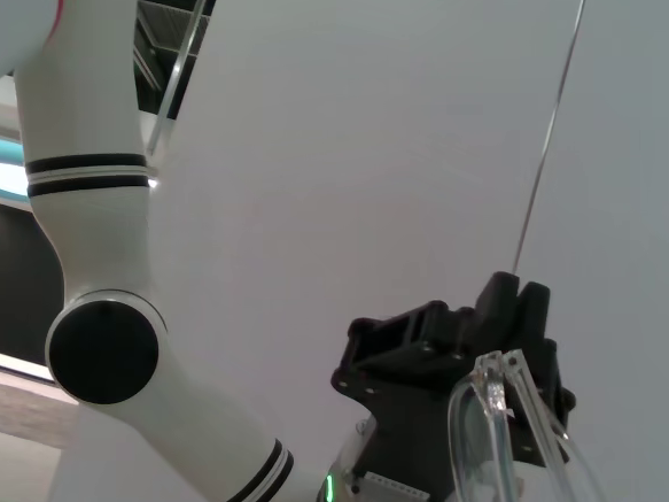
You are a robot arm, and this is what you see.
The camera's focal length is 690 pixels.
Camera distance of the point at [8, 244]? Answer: Roughly 504 centimeters.
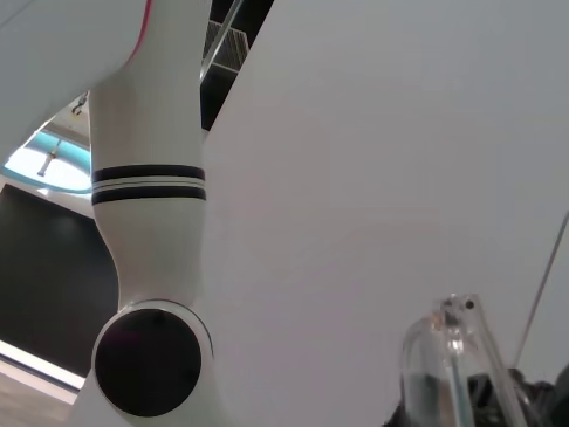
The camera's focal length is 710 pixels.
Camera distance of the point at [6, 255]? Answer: Roughly 510 centimeters.
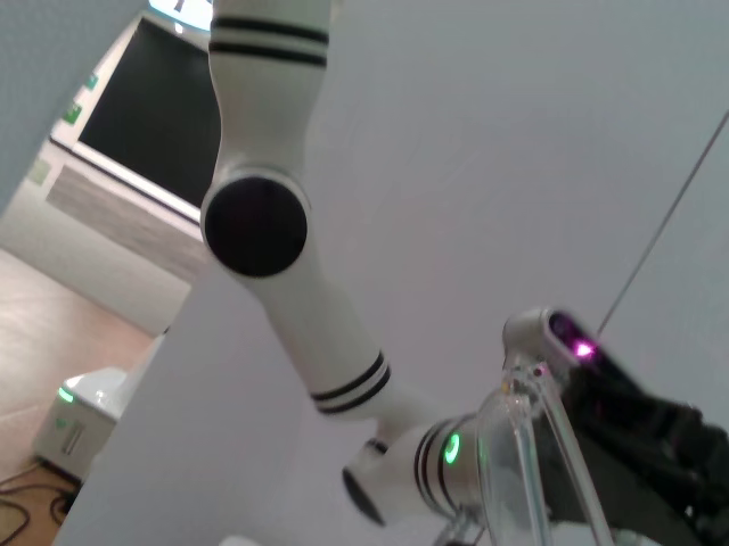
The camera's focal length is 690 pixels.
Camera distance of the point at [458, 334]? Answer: Roughly 70 centimeters.
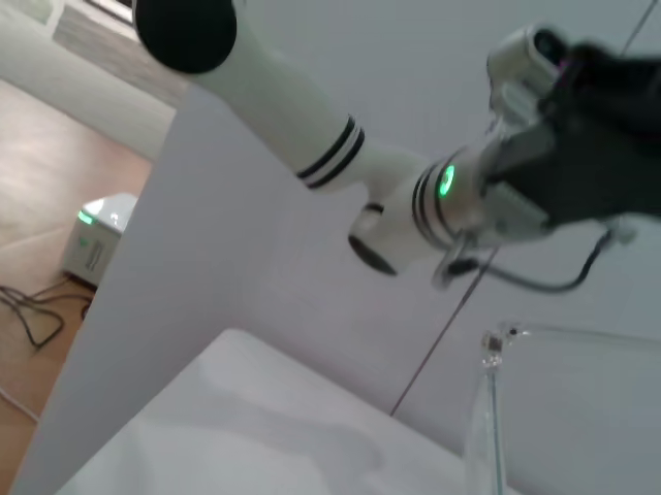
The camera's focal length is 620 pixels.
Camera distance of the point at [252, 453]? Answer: Roughly 52 centimeters.
